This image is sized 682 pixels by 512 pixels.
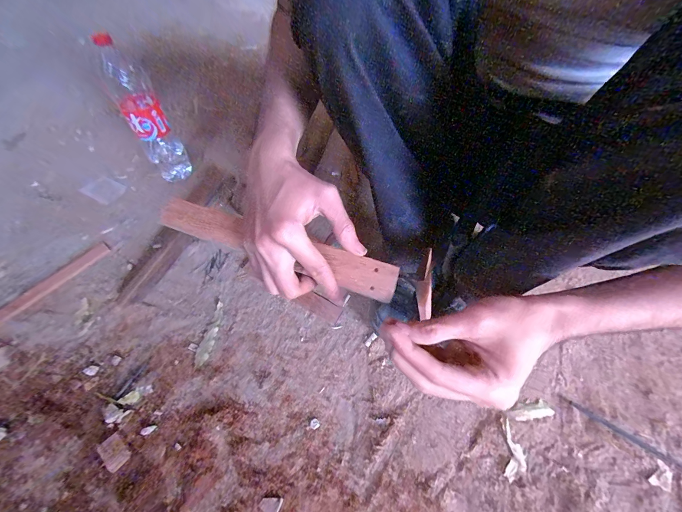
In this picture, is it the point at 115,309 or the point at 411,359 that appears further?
the point at 115,309

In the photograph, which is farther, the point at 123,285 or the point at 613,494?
the point at 123,285

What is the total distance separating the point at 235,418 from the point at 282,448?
0.09m

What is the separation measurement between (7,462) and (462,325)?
0.70 metres

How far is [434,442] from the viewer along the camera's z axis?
42.4 cm

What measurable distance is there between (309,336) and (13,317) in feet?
1.97

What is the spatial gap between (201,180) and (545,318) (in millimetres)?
895

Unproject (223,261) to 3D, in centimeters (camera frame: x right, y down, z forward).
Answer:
(-25.0, 1.2, 61.8)

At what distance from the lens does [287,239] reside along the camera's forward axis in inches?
9.52

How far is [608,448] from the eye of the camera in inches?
15.96

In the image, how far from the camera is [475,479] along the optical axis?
399 millimetres

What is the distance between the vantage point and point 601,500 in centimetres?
37.9

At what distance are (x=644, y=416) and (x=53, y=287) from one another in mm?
1083

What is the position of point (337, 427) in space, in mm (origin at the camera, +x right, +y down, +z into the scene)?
(-5, 265, 450)

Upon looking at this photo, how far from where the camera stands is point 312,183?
0.26 metres

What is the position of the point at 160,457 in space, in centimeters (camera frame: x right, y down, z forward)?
(-27.1, 30.4, 43.8)

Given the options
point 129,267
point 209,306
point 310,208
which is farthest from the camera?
point 129,267

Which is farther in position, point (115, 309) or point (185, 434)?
point (115, 309)

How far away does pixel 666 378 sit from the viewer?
1.480 ft

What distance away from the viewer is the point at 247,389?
485 millimetres

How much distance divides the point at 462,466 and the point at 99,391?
23.38 inches

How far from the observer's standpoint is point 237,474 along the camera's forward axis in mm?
427

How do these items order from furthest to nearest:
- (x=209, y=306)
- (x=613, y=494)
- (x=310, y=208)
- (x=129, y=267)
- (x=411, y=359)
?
(x=129, y=267), (x=209, y=306), (x=613, y=494), (x=310, y=208), (x=411, y=359)
